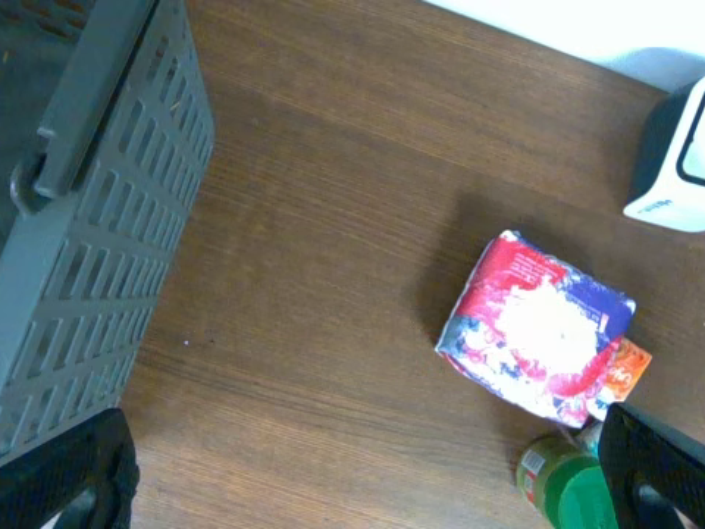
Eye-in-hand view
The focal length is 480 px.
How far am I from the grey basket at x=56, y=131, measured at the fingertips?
6.5 in away.
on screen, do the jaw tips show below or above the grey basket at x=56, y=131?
The jaw tips appear below the grey basket at x=56, y=131 in the image.
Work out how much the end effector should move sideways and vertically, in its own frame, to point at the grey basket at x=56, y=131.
Go 4.6 in left and 1.6 in up.
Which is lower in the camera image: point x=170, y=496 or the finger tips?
Point x=170, y=496 is lower in the camera image.
